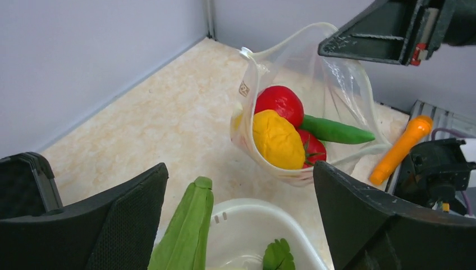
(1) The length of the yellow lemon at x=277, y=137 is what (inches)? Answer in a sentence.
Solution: Based on the photo, the length of the yellow lemon at x=277, y=137 is estimated at 3.0 in.
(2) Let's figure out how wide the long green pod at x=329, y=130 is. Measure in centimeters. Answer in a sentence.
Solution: A grasp on the long green pod at x=329, y=130 requires a jaw opening of about 2.4 cm.
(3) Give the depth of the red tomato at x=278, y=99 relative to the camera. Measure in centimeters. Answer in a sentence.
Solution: From the lens, the red tomato at x=278, y=99 is about 32.7 cm away.
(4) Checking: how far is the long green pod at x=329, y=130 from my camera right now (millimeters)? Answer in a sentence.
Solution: From where the picture was taken, the long green pod at x=329, y=130 is about 299 mm away.
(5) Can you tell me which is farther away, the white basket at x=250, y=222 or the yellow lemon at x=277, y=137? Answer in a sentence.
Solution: Measured from the camera, the farther of the white basket at x=250, y=222 and the yellow lemon at x=277, y=137 is the white basket.
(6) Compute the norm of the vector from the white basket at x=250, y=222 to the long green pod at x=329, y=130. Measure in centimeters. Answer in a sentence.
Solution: Going straight from the white basket at x=250, y=222 to the long green pod at x=329, y=130 covers 17.2 cm.
